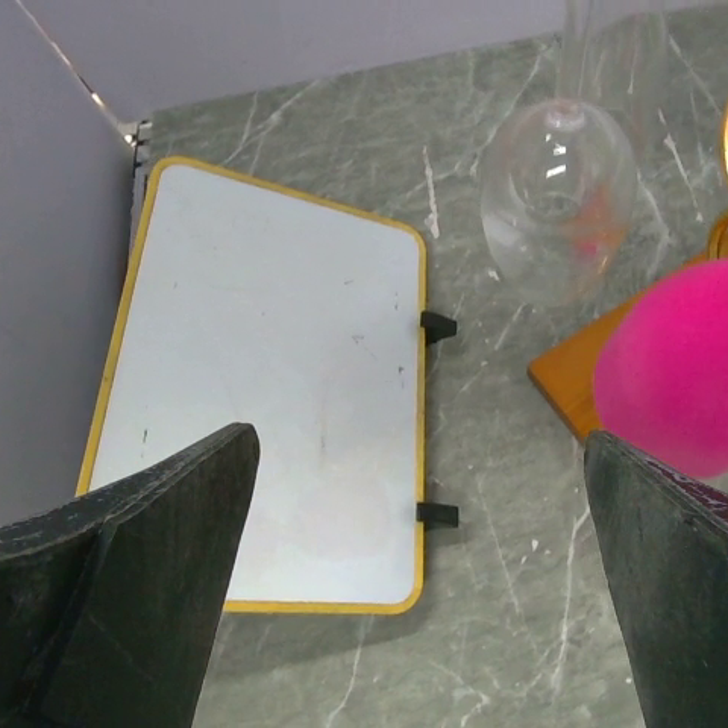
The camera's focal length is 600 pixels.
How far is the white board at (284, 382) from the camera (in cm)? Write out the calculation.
Actual size ≈ 29.5 cm
Edges: (233, 610), (325, 204)
Apparent size = √((325 - 233)² + (610 - 204)²) = 416 px
Distance from the camera = focal length × actual size / apparent size = 600 × 29.5 / 416 = 42.5 cm
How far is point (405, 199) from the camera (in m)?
0.544
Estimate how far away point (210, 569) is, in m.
0.122
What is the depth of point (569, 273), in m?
0.285
